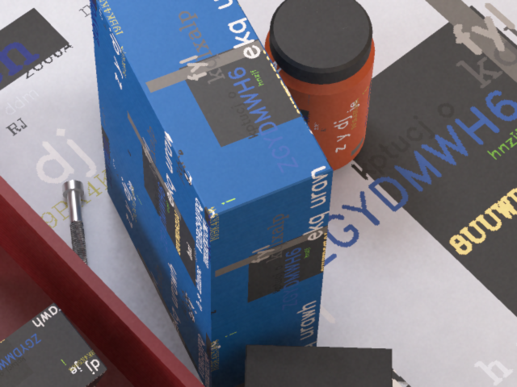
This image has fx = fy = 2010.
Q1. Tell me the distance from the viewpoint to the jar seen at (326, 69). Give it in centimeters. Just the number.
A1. 108.4

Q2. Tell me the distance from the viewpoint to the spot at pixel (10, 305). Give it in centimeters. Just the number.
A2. 112.7

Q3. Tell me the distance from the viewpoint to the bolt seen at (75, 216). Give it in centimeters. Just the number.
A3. 114.9

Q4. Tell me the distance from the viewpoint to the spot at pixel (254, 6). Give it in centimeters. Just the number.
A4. 123.8

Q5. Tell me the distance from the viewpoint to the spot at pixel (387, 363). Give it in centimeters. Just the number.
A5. 105.1

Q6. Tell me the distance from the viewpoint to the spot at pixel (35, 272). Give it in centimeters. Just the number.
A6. 112.0

